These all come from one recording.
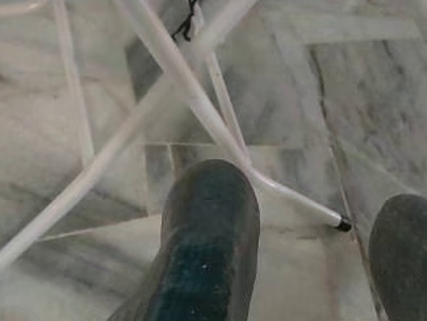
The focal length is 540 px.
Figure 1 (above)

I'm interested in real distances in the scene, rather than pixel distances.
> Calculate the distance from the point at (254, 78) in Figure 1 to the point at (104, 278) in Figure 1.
The direct distance between the point at (254, 78) in Figure 1 and the point at (104, 278) in Figure 1 works out to 18.2 in.
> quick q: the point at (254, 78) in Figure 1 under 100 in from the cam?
Yes.
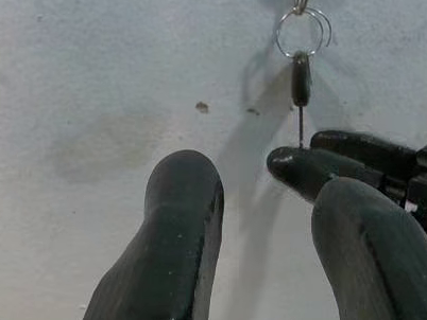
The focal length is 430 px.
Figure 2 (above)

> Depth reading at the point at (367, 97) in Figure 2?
The distance from the camera to the point at (367, 97) in Figure 2 is 11.5 in.
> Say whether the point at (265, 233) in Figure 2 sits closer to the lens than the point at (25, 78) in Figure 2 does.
No.
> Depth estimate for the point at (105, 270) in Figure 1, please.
Along the camera's viewing axis, the point at (105, 270) in Figure 1 is 31.5 in out.
